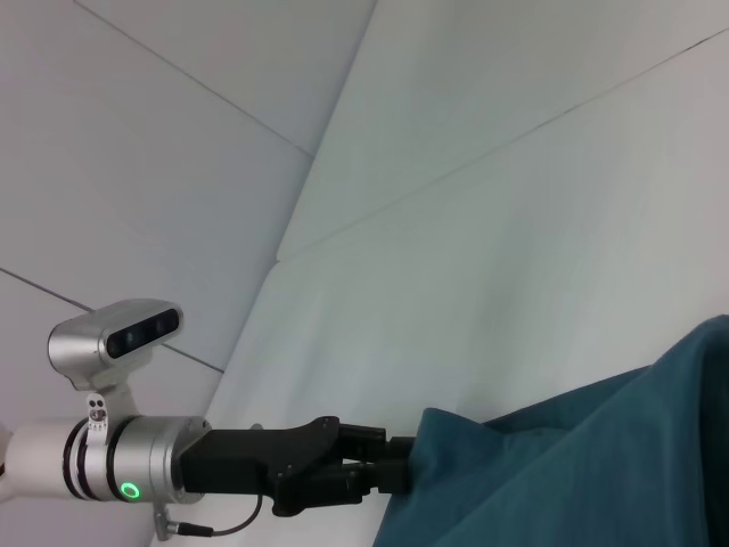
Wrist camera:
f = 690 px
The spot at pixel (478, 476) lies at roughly 402 mm from the camera.
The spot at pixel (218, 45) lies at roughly 1066 mm from the camera.
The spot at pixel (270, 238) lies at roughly 1070 mm from the camera.
